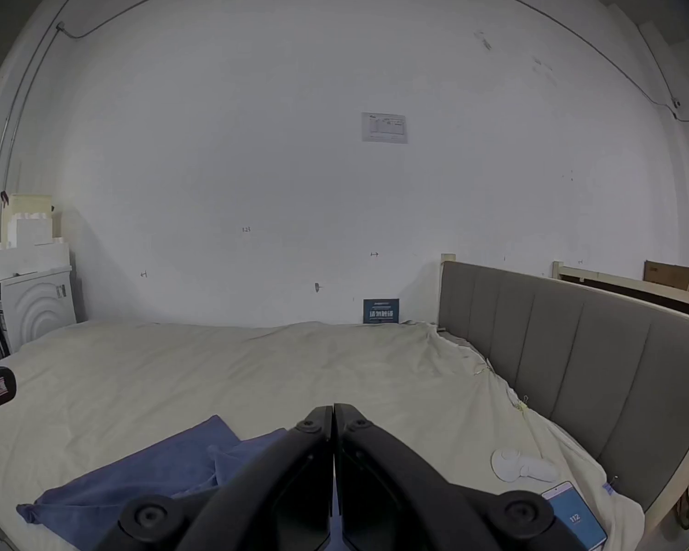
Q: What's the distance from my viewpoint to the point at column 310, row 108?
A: 44.5 in.
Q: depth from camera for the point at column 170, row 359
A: 28.7 in.
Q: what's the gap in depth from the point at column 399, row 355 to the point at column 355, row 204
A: 15.3 in.
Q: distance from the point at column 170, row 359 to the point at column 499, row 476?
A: 37.8 in.
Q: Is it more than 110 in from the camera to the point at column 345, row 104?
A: No.
